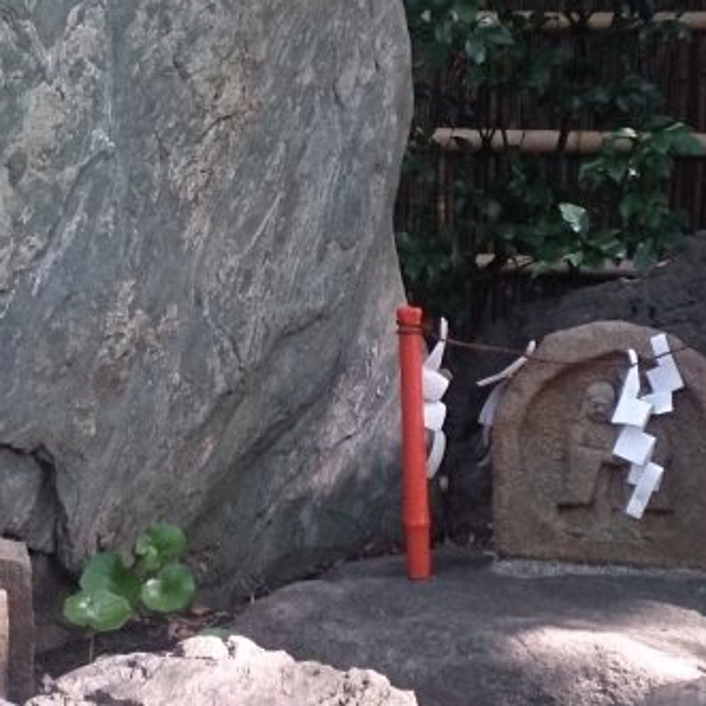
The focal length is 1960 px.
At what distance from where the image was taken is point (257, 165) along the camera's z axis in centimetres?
502

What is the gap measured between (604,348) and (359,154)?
87 cm

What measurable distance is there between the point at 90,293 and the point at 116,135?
14.8 inches

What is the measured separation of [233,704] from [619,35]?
12.6 ft

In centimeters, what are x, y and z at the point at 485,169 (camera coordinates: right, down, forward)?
(48, -66, 711)

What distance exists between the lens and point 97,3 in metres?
4.55

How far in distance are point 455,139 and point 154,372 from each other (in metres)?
2.49

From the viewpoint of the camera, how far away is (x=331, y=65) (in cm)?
529

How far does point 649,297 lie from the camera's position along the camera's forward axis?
6.02m

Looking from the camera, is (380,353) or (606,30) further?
(606,30)

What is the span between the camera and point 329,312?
5.35 metres

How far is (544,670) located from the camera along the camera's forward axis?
430 centimetres

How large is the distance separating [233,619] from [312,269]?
0.98 meters

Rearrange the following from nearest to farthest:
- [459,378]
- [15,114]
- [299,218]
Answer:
[15,114]
[299,218]
[459,378]

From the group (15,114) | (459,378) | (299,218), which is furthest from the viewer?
(459,378)

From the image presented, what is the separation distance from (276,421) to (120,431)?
2.11ft

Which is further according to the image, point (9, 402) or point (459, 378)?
point (459, 378)

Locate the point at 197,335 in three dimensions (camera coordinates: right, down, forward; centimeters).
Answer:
(-39, -4, 489)

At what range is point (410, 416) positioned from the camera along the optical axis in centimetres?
509

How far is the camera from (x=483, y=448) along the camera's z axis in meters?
5.98

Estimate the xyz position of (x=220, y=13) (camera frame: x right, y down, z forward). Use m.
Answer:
(-0.32, -0.82, 4.78)

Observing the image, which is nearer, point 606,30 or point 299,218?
point 299,218

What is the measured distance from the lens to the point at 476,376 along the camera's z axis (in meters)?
6.32
